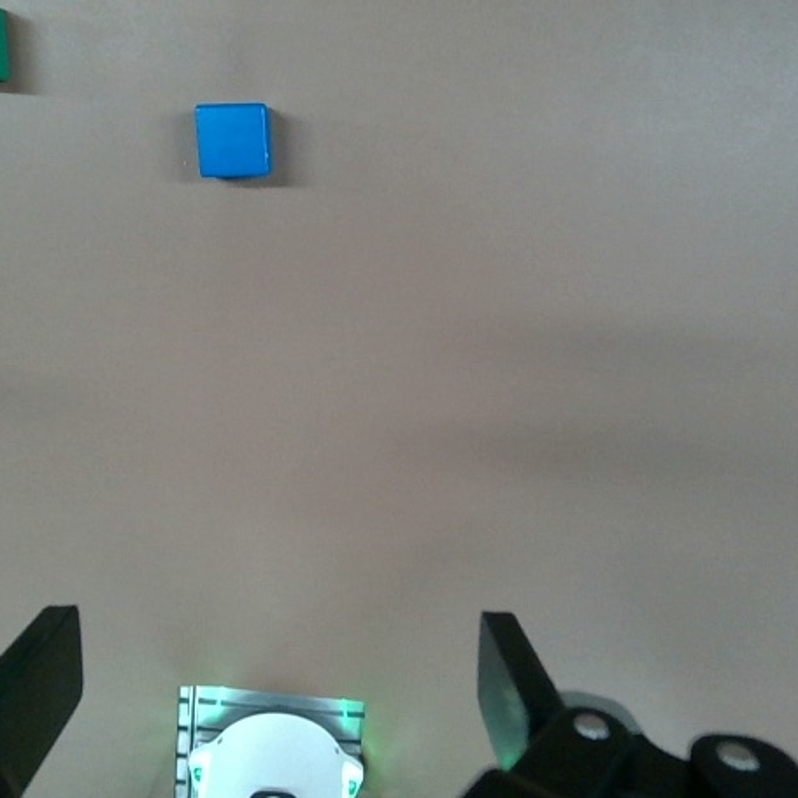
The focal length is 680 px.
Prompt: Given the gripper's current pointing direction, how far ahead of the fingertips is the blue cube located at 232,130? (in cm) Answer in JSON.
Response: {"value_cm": 34.4}

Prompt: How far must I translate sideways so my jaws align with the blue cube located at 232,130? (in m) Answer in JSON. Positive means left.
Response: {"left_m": 0.057}

